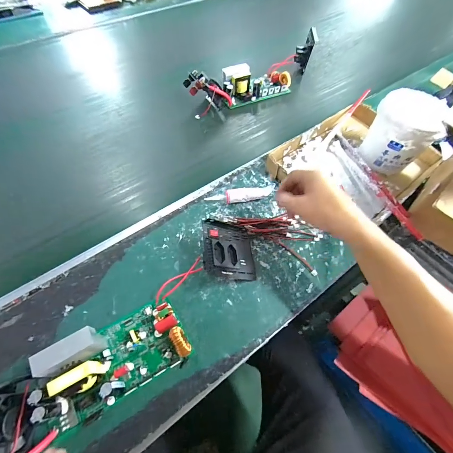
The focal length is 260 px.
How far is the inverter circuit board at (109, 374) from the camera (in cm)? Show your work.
Opposite edges: (29, 419), (180, 321)
Real span ≈ 22.8 cm
Apparent span = √((180 - 29)² + (419 - 321)²) = 180 px
Distance from the camera = focal length × real span / apparent span = 260 × 22.8 / 180 = 32.9 cm
